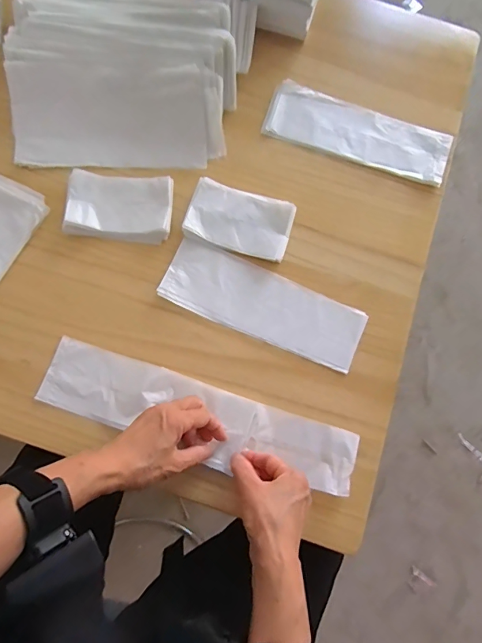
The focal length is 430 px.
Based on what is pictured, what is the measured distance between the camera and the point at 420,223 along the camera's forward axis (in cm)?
56.3

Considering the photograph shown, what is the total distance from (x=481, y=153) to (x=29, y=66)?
1.105m

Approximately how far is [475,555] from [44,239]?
101.2cm

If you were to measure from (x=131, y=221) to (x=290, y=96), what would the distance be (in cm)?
28.2

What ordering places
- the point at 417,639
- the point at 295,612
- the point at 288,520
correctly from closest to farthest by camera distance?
the point at 295,612 → the point at 288,520 → the point at 417,639

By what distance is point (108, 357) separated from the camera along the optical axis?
50.0 centimetres

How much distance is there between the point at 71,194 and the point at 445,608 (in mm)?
1018

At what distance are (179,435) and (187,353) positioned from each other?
0.393 ft

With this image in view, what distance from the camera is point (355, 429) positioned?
489mm

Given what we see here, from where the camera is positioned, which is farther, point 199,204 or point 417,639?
point 417,639

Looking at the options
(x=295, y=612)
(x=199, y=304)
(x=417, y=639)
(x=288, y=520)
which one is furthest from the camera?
(x=417, y=639)

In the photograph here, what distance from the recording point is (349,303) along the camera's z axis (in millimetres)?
533

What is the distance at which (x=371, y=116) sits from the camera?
1.942 ft

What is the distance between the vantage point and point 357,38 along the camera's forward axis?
0.639 m

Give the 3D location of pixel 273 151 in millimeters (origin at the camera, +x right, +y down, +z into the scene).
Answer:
(44, -231, 582)

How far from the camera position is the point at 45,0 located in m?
0.533

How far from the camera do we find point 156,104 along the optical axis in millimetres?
547

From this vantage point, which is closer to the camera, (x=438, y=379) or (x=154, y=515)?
(x=154, y=515)

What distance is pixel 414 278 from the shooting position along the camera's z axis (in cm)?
54.3

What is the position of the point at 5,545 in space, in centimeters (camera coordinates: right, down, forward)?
(-16.9, 16.1, 30.7)

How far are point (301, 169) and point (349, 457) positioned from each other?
0.374m

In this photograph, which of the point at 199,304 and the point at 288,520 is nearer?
the point at 288,520

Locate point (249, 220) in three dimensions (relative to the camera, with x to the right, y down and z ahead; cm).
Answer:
(1.1, -12.9, 54.3)
